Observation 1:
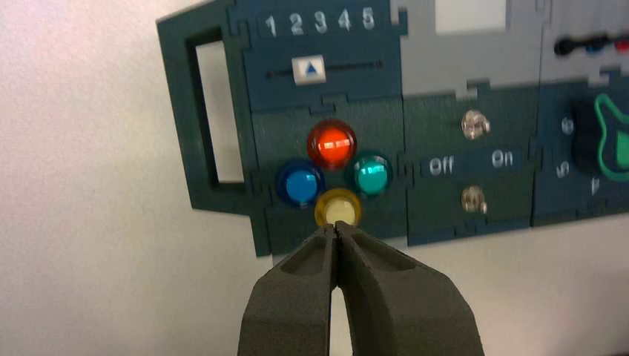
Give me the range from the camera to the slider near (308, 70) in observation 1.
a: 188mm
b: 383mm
a
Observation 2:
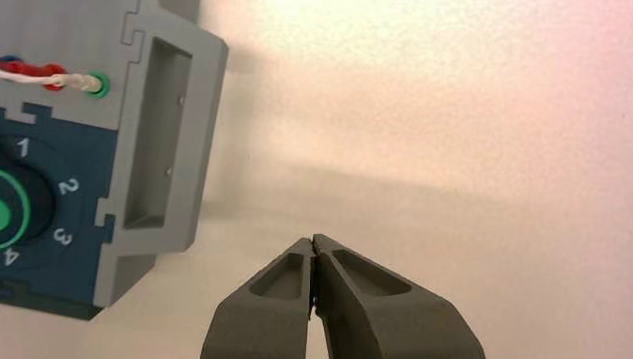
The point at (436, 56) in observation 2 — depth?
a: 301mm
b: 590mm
a
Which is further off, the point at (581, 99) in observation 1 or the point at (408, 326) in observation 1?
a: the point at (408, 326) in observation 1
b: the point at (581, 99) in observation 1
b
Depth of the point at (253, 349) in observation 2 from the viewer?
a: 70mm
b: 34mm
a
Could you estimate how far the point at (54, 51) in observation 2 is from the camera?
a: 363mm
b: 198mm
b
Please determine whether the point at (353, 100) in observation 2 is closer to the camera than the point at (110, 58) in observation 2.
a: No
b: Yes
a
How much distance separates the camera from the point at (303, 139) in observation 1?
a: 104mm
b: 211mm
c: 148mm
b
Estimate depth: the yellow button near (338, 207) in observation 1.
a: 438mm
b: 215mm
b
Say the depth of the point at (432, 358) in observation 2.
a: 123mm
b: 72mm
b
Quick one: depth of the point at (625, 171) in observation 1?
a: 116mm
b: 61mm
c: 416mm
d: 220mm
d
